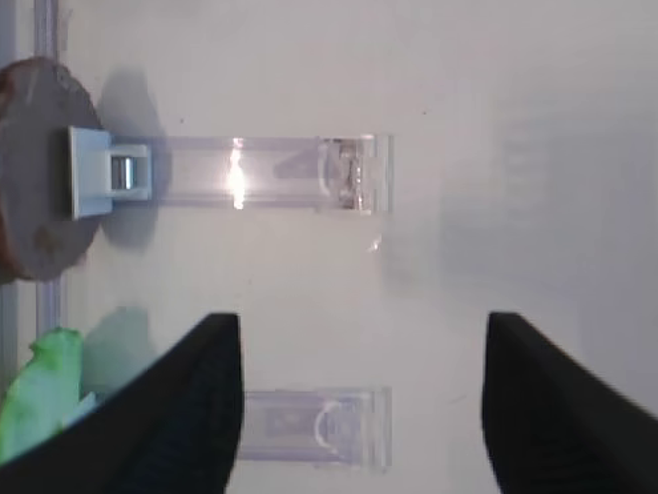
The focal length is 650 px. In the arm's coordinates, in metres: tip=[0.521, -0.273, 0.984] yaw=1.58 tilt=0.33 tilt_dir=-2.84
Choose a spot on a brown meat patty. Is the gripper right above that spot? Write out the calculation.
Brown meat patty: pixel (16, 169)
Going straight down, the gripper lands at: (397, 246)
Gap right in the image ≈ -0.142 m
Gap up in the image ≈ 0.035 m
Image right, in the arm's axes = (cos(yaw), sin(yaw)) = (cos(1.58), sin(1.58)) = (-0.009, 1.000)
Image up, in the arm's axes = (-sin(yaw), cos(yaw)) = (-1.000, -0.009)
Move = gap right * image right + gap up * image up = -0.142 * (-0.009, 1.000) + 0.035 * (-1.000, -0.009) = (-0.034, -0.142) m
New position = tip + move = (0.521, -0.273) + (-0.034, -0.142) = (0.487, -0.415) m
Length of the move = sqrt((-0.034)^2 + (-0.142)^2) = 0.146 m
Lined up (within 0.02 m)? 0.146 >= 0.02, so no
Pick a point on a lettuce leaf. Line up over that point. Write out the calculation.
Lettuce leaf: pixel (41, 389)
Going straight down, the gripper lands at: (397, 246)
Gap right in the image ≈ -0.141 m
Gap up in the image ≈ -0.054 m
Image right, in the arm's axes = (cos(yaw), sin(yaw)) = (cos(1.58), sin(1.58)) = (-0.009, 1.000)
Image up, in the arm's axes = (-sin(yaw), cos(yaw)) = (-1.000, -0.009)
Move = gap right * image right + gap up * image up = -0.141 * (-0.009, 1.000) + (-0.054) * (-1.000, -0.009) = (0.055, -0.141) m
New position = tip + move = (0.521, -0.273) + (0.055, -0.141) = (0.576, -0.414) m
Length of the move = sqrt(0.055^2 + (-0.141)^2) = 0.151 m
Lined up already (within 0.02 m)? 0.151 >= 0.02, so no
